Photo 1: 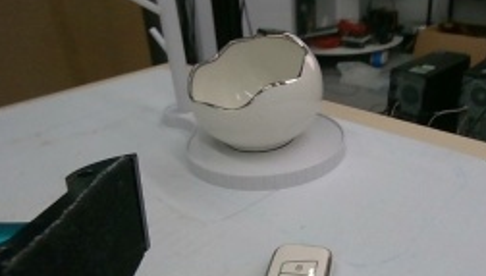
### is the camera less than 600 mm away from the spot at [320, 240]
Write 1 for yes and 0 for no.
1

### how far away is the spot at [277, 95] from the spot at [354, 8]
3023 mm.

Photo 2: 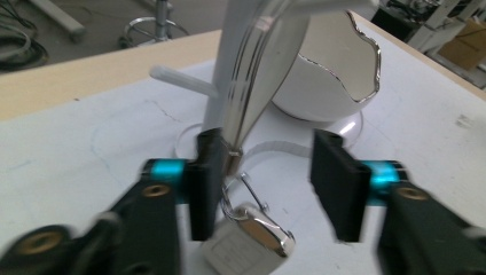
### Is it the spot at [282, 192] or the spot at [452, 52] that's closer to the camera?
The spot at [282, 192].

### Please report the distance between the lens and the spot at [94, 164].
191 mm.

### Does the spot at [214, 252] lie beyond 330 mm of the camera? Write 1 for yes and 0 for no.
0

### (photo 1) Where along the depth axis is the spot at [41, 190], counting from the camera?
427 mm.

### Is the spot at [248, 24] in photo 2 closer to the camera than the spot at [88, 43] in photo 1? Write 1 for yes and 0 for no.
1

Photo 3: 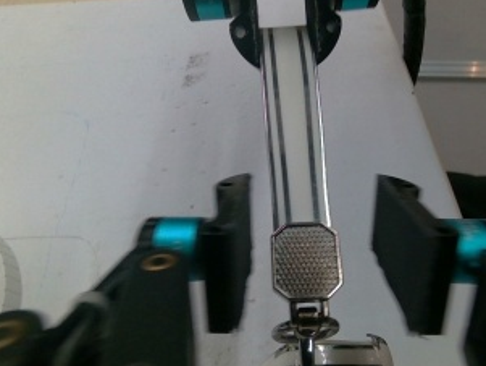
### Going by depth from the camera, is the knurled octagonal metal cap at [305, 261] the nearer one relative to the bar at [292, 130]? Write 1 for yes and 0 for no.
1

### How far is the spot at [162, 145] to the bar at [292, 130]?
218 mm.

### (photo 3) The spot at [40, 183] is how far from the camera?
307 mm.

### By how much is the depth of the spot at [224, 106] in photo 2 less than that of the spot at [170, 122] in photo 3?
167 mm.

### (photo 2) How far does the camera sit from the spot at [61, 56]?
1131 mm.

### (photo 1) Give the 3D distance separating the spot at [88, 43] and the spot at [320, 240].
1879 mm.

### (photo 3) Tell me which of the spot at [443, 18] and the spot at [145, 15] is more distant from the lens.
The spot at [443, 18].

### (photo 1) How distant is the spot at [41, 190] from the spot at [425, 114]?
1518 mm.

